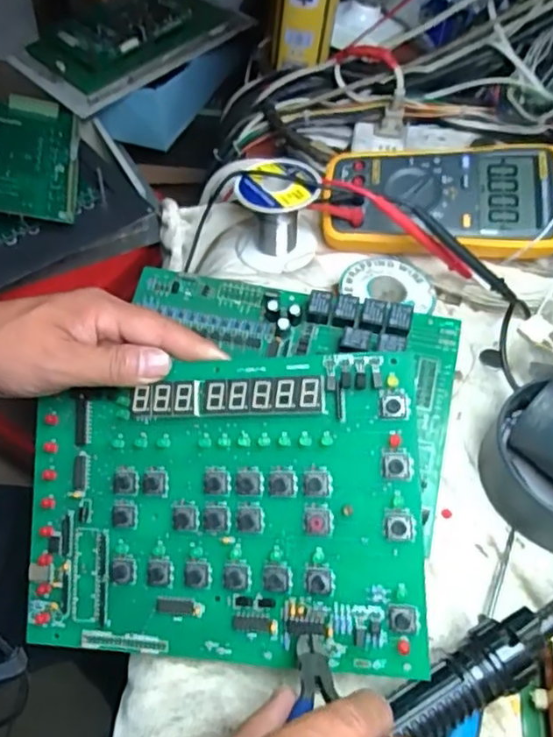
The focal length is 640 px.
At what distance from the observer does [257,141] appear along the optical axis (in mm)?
638

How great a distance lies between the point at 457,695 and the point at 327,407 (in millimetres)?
149

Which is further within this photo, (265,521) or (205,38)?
(205,38)

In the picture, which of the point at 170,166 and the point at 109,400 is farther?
the point at 170,166

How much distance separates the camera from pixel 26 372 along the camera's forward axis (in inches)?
12.89

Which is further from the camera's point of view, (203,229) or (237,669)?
(203,229)

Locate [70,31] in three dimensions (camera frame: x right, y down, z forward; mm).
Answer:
(-294, -475, 870)

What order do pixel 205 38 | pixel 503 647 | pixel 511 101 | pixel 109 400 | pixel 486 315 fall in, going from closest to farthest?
pixel 503 647
pixel 109 400
pixel 486 315
pixel 511 101
pixel 205 38

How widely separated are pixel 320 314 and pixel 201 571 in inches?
7.57

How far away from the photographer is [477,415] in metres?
0.47

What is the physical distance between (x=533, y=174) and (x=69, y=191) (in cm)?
48.2

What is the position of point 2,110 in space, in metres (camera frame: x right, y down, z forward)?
(-0.338, -0.314, 0.742)

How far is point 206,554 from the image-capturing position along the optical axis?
1.133 feet

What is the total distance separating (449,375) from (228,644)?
0.22m

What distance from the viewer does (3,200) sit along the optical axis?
67.3 cm

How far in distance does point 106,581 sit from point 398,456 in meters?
0.17

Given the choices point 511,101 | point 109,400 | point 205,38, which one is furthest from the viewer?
point 205,38

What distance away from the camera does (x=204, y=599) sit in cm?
34.2

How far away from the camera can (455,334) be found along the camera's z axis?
0.45 metres

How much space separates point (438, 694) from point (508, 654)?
39 mm

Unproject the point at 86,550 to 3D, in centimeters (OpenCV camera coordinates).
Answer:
(-11.1, 10.5, 35.6)

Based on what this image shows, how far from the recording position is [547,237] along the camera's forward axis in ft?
1.67

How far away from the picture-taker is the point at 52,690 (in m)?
0.99
